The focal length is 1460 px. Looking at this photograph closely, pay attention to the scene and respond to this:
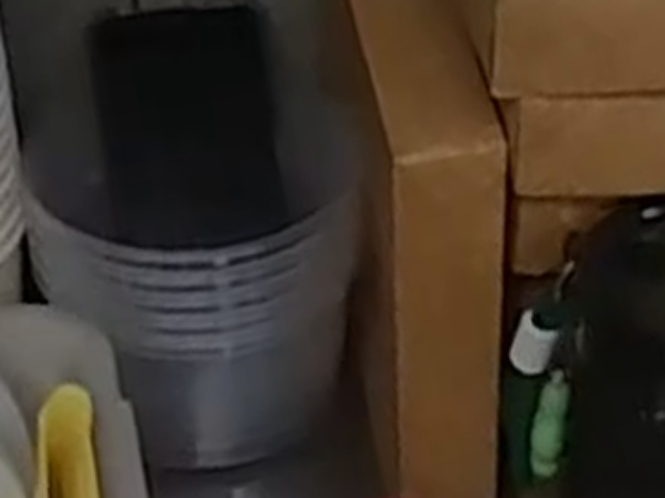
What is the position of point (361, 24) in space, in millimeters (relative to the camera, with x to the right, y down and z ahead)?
(11, -87, 566)

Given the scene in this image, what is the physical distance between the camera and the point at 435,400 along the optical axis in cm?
55.1

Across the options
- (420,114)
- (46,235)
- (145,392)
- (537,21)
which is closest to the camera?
(537,21)

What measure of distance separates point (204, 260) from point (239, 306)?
0.085ft

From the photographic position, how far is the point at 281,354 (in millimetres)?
649

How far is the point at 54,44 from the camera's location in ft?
2.221

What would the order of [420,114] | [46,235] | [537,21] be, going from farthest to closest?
[46,235], [420,114], [537,21]

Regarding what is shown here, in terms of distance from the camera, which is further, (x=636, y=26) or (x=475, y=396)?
(x=475, y=396)

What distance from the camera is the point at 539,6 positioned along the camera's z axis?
1.493ft

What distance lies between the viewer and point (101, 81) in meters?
0.666

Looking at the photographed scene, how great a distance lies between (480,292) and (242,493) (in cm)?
23.2

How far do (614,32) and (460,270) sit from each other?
10.4 centimetres

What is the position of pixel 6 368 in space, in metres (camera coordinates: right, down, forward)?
(-0.122, 0.045, 0.558)

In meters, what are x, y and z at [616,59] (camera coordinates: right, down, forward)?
(0.092, -0.061, 0.466)

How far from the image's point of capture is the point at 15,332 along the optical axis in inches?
22.13

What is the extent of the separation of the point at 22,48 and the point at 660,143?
12.61 inches

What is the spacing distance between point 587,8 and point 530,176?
62 millimetres

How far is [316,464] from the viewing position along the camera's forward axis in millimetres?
688

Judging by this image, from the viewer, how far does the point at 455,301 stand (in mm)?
522

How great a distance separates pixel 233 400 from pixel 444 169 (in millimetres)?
210

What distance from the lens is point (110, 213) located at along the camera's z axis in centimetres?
67.2

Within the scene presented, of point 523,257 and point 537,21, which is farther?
point 523,257

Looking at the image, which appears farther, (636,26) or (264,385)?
(264,385)
